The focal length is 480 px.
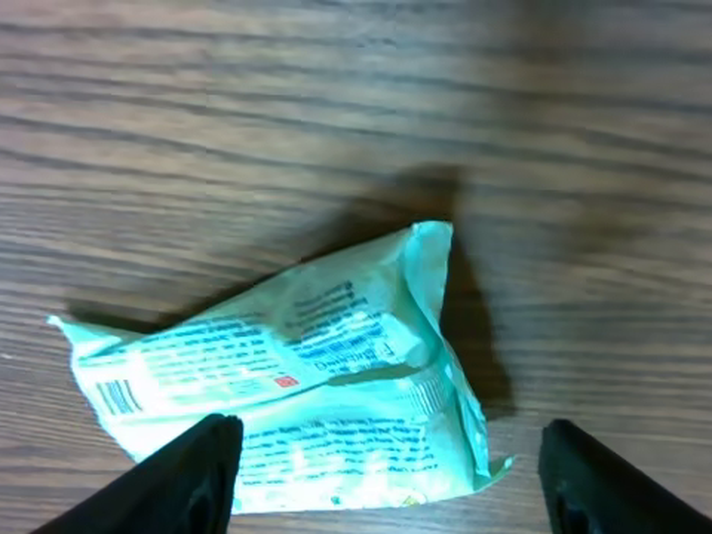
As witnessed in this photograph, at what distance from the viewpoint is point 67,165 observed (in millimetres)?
132

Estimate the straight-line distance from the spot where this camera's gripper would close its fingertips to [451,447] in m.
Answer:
0.036

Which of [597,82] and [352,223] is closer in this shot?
[597,82]

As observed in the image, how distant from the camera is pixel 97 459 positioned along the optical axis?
7.73 inches

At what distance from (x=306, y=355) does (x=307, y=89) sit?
0.062 m

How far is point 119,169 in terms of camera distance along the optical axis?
0.129 metres

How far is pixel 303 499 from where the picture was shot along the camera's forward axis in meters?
0.143

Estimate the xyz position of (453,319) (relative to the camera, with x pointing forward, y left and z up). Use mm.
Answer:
(129, -26, -14)

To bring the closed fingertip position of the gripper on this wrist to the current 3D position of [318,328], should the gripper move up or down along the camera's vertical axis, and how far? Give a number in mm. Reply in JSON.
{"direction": "up", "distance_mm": 20}

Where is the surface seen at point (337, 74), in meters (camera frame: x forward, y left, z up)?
(0.105, 0.004, 0.042)

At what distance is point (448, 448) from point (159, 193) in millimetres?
101

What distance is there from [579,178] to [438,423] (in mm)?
68

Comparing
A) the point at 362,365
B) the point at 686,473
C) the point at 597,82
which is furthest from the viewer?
the point at 686,473

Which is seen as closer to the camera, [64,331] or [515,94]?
[515,94]

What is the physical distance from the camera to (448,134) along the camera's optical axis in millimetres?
105

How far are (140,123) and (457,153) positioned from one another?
77 mm

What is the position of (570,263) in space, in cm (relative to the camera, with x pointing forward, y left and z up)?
(11.3, -5.2, 0.1)

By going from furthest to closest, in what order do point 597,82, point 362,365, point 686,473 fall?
1. point 686,473
2. point 362,365
3. point 597,82

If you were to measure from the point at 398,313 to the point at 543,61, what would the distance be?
60 millimetres

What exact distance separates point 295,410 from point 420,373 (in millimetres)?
37

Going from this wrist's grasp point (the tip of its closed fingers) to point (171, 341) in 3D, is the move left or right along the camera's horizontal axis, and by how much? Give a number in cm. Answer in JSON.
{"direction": "left", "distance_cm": 5.6}

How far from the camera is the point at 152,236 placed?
0.137 meters

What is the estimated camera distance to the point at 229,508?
0.095 metres

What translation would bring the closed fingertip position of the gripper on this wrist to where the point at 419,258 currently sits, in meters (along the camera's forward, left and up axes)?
(0.013, -0.007, 0.036)

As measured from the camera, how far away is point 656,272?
110mm

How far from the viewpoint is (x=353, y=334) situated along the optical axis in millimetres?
111
